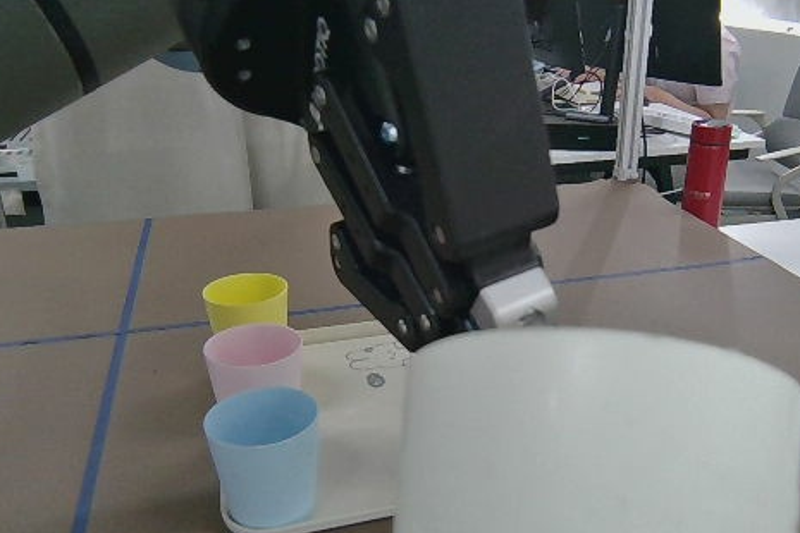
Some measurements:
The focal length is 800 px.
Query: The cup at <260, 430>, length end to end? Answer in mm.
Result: Roughly 97 millimeters
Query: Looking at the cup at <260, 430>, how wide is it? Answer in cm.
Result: Roughly 6.8 centimeters
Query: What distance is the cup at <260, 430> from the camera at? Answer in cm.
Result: Roughly 57.6 centimeters
